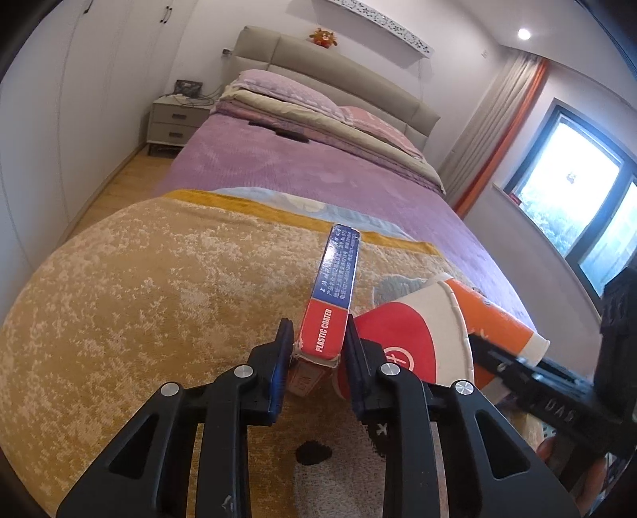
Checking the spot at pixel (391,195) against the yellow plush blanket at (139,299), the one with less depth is the yellow plush blanket at (139,299).
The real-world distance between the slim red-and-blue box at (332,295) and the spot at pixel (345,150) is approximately 1397 mm.
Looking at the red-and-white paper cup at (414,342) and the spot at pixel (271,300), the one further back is the spot at pixel (271,300).
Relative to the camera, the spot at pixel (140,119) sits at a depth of 1174 mm.
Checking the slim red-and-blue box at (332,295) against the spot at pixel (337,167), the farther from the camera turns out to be the spot at pixel (337,167).
